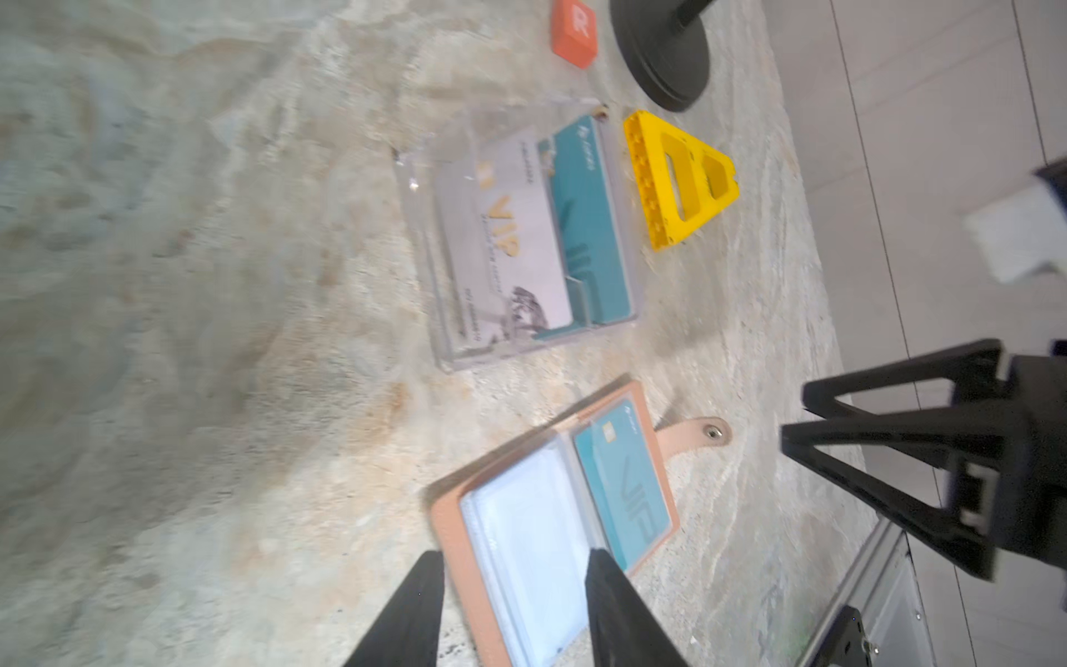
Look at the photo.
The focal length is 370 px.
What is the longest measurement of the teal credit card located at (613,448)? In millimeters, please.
roughly 91 millimeters
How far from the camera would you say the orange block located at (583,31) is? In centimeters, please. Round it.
roughly 26 centimeters
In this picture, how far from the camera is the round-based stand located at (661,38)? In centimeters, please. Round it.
roughly 31 centimeters
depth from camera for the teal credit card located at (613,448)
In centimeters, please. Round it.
roughly 24 centimeters
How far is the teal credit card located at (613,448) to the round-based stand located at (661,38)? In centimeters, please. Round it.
roughly 32 centimeters
